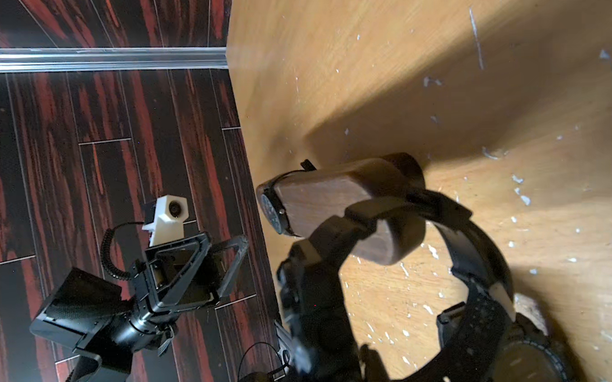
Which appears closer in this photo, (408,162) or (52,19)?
(408,162)

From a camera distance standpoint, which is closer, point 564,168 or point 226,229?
point 564,168

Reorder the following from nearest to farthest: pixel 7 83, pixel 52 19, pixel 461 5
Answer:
pixel 461 5, pixel 52 19, pixel 7 83

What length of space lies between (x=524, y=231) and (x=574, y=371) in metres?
0.064

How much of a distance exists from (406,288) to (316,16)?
273mm

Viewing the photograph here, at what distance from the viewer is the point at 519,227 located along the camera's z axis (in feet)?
0.505

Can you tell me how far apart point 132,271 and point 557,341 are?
37.4 centimetres

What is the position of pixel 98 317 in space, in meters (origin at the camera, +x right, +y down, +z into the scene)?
(-0.237, 0.137, 0.364)

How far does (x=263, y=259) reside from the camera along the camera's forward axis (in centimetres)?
88.7

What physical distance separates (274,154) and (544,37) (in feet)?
1.548

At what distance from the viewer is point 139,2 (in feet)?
2.202

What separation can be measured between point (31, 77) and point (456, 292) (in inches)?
38.95

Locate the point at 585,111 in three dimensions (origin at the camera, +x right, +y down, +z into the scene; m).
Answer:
(0.117, -0.031, 0.119)

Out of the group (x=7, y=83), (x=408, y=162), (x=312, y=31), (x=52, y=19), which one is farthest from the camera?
(x=7, y=83)

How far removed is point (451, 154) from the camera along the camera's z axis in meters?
0.189

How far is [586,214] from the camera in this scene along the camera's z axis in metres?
0.124

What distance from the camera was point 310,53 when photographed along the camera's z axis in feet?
1.173

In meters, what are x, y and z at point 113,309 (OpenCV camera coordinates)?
(-0.224, 0.131, 0.370)

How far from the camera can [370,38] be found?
0.808 ft

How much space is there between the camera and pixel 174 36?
2.670 feet

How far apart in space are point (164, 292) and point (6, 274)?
634 millimetres

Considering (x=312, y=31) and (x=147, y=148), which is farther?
(x=147, y=148)

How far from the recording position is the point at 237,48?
2.316 ft
